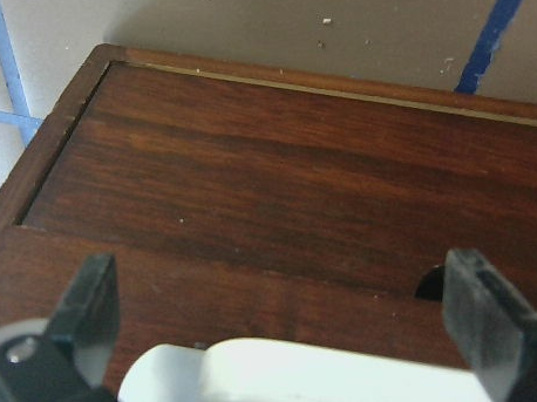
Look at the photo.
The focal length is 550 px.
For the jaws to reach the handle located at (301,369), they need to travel 0 inches to the right, 1 inch down and 1 inch back.
